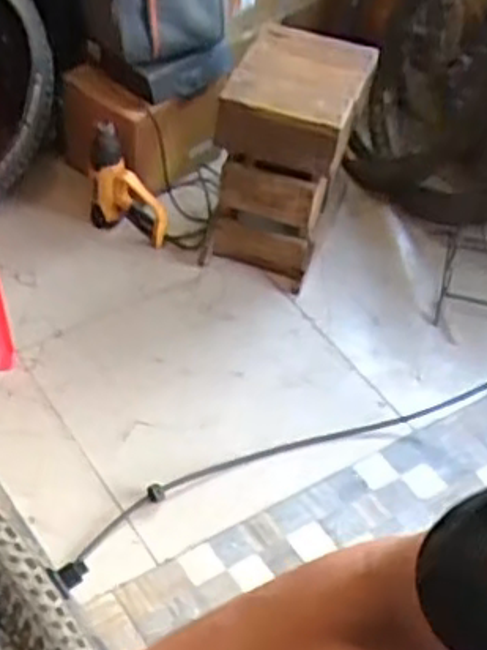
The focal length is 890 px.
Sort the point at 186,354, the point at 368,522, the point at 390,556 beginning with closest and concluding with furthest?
the point at 390,556 < the point at 368,522 < the point at 186,354

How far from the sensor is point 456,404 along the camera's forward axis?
1773mm

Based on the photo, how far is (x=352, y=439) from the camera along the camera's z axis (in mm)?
1728

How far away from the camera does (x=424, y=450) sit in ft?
5.677

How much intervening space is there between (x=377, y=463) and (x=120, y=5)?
106.0 cm

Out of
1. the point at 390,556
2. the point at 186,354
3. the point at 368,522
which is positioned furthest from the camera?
the point at 186,354

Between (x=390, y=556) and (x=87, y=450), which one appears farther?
(x=87, y=450)

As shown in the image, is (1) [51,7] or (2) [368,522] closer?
(2) [368,522]

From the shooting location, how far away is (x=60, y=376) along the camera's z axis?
1.802 metres

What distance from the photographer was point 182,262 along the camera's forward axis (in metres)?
2.039

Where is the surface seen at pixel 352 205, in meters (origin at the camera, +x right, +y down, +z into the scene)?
(0.242, -0.260, 2.106)

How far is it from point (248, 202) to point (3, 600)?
4.118 ft

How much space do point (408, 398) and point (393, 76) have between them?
82.6 centimetres

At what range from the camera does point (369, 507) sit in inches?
64.11

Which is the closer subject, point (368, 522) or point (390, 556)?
point (390, 556)

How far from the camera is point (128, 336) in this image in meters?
1.878

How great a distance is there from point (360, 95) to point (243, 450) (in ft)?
2.445

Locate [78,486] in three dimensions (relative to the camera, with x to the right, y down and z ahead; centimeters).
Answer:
(-30.5, 29.7, 160.4)

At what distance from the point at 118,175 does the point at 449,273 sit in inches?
29.09

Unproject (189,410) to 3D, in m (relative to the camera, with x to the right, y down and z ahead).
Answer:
(-0.105, 0.170, 1.751)

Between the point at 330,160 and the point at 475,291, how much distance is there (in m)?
0.430

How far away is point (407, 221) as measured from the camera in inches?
84.44

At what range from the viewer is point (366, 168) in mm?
2175
